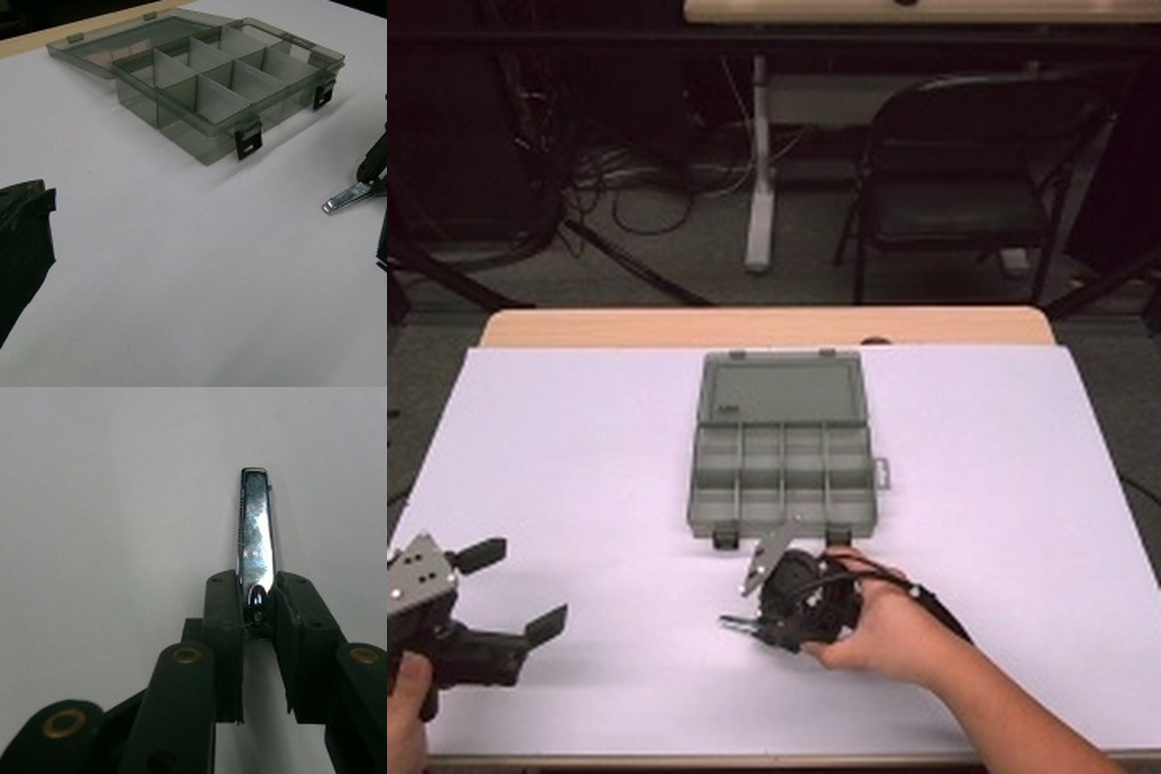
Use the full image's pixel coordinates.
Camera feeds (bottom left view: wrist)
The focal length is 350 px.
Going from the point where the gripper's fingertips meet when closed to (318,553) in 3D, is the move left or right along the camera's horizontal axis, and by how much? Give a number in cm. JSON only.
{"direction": "right", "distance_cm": 2.2}

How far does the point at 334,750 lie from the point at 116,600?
0.079 metres

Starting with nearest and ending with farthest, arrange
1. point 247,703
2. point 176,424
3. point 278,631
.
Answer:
point 278,631
point 247,703
point 176,424

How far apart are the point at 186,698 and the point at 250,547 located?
5.2 centimetres

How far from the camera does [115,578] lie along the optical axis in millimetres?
121

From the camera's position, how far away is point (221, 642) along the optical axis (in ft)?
0.226

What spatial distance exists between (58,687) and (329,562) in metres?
0.096

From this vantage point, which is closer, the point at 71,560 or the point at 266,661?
the point at 266,661

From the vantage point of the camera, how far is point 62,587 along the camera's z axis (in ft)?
0.402

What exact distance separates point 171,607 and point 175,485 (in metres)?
0.043

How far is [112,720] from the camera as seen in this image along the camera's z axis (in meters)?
0.059

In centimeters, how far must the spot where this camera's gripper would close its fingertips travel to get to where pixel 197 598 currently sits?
1.9

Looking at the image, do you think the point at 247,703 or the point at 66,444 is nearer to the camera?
the point at 247,703

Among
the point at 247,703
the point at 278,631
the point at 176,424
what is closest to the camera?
the point at 278,631

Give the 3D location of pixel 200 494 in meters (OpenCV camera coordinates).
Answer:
(0.003, -0.030, 0.122)

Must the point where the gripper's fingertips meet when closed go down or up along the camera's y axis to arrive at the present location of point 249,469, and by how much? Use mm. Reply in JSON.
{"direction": "up", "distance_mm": 44}

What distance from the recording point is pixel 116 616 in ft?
0.387

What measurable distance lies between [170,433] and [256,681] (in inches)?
3.61

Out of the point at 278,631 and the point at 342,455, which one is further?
the point at 342,455

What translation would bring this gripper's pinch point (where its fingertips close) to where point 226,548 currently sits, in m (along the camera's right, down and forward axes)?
(-0.008, -0.017, 0.006)

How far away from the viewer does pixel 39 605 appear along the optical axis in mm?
122

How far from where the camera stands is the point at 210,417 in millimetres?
128

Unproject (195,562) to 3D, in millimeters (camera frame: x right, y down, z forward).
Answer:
(1, -6, 118)

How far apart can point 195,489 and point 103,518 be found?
0.034 metres

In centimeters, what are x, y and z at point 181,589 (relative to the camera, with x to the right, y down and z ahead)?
(-0.4, 0.3, 11.7)

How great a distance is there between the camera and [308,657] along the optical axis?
6.9 centimetres

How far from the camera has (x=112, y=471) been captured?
0.422 ft
